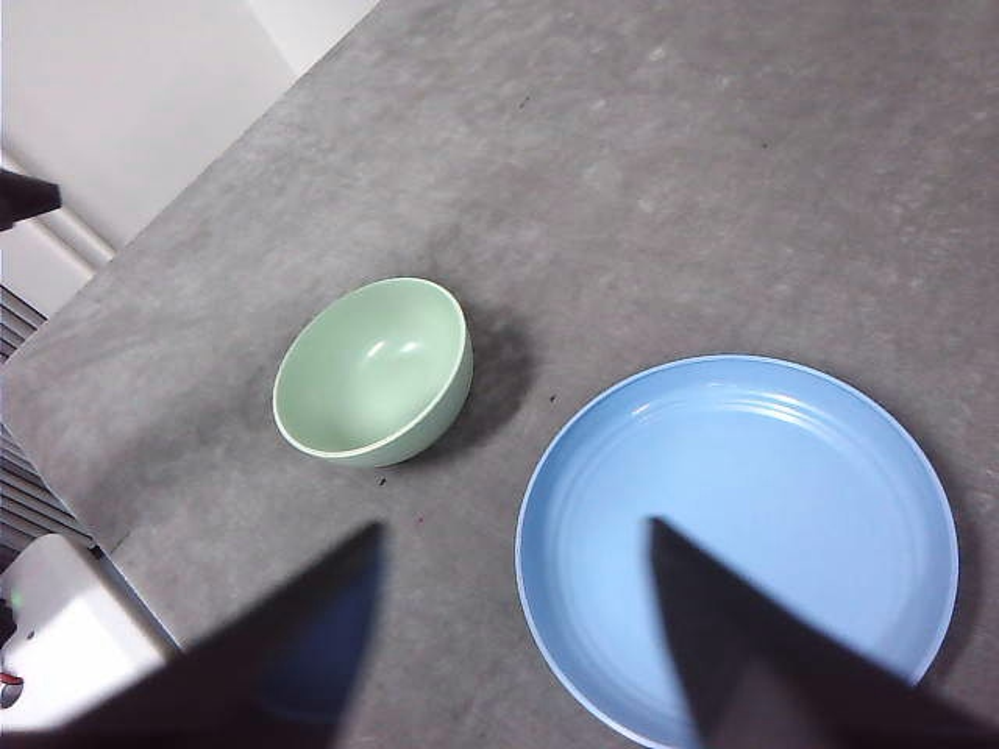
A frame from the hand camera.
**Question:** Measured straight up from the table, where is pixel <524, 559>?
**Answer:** 1 in

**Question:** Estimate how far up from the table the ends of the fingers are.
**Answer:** 10 in

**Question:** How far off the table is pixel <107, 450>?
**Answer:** 0 in

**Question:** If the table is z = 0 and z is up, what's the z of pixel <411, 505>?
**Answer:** 0 in

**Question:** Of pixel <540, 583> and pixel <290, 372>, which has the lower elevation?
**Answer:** pixel <540, 583>

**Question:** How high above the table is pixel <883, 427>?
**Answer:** 1 in

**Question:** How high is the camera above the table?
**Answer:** 14 in

